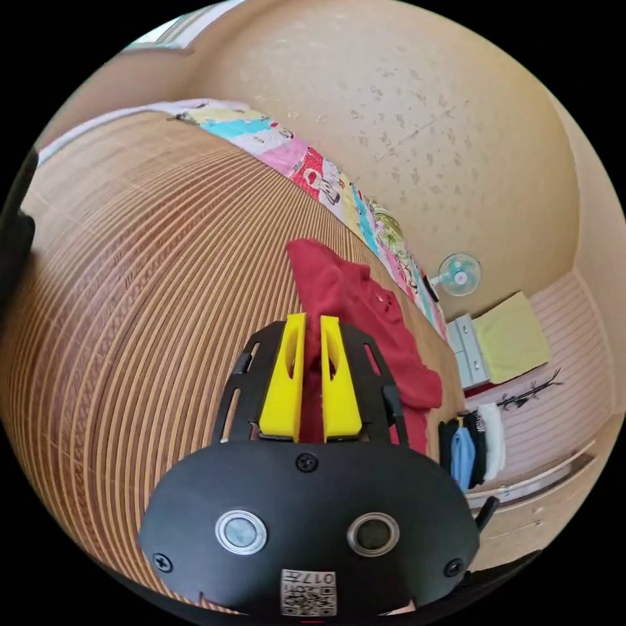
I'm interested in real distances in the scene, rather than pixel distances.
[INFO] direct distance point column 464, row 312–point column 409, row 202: 191cm.
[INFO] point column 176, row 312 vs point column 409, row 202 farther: Point column 409, row 202.
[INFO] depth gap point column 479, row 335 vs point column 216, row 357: 185cm.
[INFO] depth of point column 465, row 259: 124cm.
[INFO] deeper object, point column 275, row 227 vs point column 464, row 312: Point column 464, row 312.
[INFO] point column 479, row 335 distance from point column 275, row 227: 300cm.
